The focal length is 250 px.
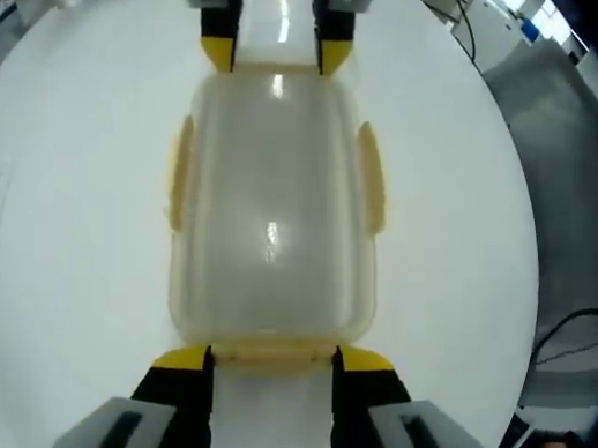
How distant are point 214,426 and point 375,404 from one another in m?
0.106

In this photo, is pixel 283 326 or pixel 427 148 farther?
pixel 427 148

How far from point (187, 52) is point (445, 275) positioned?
0.890ft

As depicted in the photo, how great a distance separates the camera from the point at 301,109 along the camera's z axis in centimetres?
14.4

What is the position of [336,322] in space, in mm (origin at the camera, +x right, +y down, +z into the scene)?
(20, 50, 117)

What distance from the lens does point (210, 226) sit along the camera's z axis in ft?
0.387

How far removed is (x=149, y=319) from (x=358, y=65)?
248 mm

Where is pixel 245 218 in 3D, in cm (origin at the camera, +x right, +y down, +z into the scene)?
(-2.7, -0.3, 12.1)

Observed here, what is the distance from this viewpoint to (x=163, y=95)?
0.146 meters

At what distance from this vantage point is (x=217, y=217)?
119 mm

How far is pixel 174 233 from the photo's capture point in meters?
0.123

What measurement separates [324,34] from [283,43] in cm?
8.8

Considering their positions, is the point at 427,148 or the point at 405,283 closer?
the point at 405,283

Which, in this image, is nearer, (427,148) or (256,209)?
(256,209)

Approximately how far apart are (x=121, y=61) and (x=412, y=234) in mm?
298

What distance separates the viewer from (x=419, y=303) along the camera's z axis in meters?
0.135

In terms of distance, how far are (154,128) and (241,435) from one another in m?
0.211

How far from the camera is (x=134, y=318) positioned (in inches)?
4.33

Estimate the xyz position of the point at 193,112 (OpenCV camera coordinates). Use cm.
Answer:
(-7.0, -7.8, 14.4)

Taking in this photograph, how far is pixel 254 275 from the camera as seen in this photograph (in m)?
0.116

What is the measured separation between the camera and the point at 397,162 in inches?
6.14
